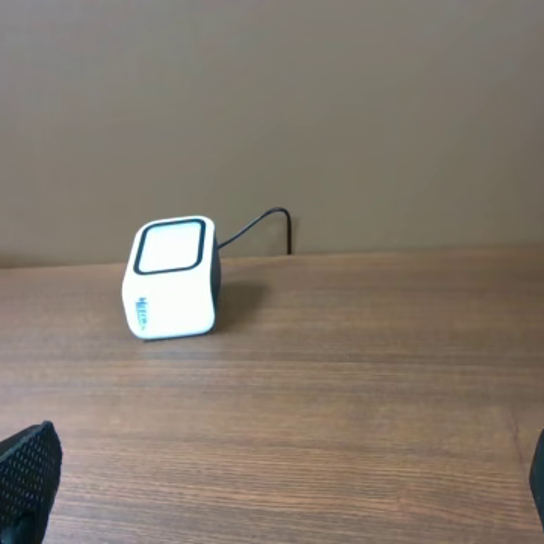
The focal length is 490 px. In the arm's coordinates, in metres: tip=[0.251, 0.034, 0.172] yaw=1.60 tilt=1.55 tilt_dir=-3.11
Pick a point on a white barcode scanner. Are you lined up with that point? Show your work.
White barcode scanner: at (171, 280)
Where the gripper would land if lowered straight down: below the image
Gap right in the image ≈ -0.142 m
Gap up in the image ≈ 0.358 m
Image right, in the arm's axes = (cos(yaw), sin(yaw)) = (cos(1.60), sin(1.60)) = (-0.029, 1.000)
Image up, in the arm's axes = (-sin(yaw), cos(yaw)) = (-1.000, -0.029)
Move = gap right * image right + gap up * image up = -0.142 * (-0.029, 1.000) + 0.358 * (-1.000, -0.029) = (-0.354, -0.152) m
Target = tip + move = (0.251, 0.034) + (-0.354, -0.152) = (-0.103, -0.118) m
Distance to move = sqrt((-0.354)^2 + (-0.152)^2) = 0.385 m
Lined up (within 0.02 m)? 0.385 >= 0.02, so no
